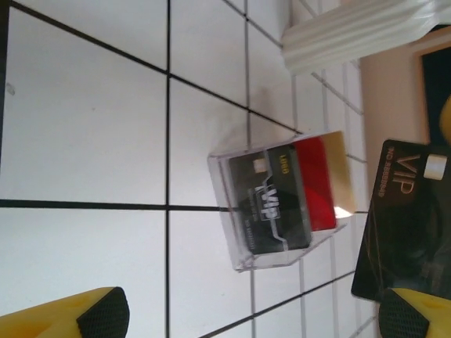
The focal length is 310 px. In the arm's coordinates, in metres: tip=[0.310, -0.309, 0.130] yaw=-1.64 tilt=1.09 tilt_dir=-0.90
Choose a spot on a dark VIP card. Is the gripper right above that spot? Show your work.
Dark VIP card: at (420, 227)
Going straight down, the gripper lands at: (67, 276)
Error right in the picture: about 0.097 m
Error up in the picture: about 0.026 m
Picture right, in the arm's axes = (cos(yaw), sin(yaw)) = (cos(-1.64), sin(-1.64)) = (-0.069, -0.998)
Picture up, in the arm's axes = (-sin(yaw), cos(yaw)) = (0.998, -0.069)
Move = error right * picture right + error up * picture up = 0.097 * (-0.069, -0.998) + 0.026 * (0.998, -0.069) = (0.019, -0.099) m
Goal = tip + move = (0.310, -0.309) + (0.019, -0.099) = (0.329, -0.408) m
Length of the move = sqrt(0.019^2 + (-0.099)^2) = 0.101 m
Lined up (within 0.02 m)? 0.101 >= 0.02, so no
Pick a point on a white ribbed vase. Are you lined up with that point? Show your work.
White ribbed vase: at (368, 31)
Going straight down, the gripper lands at: (67, 276)
Error right in the picture: about 0.223 m
Error up in the picture: about 0.234 m
Picture right, in the arm's axes = (cos(yaw), sin(yaw)) = (cos(-1.64), sin(-1.64)) = (-0.069, -0.998)
Picture up, in the arm's axes = (-sin(yaw), cos(yaw)) = (0.998, -0.069)
Move = error right * picture right + error up * picture up = 0.223 * (-0.069, -0.998) + 0.234 * (0.998, -0.069) = (0.218, -0.239) m
Goal = tip + move = (0.310, -0.309) + (0.218, -0.239) = (0.528, -0.548) m
Length of the move = sqrt(0.218^2 + (-0.239)^2) = 0.323 m
Lined up (within 0.02 m)? 0.323 >= 0.02, so no
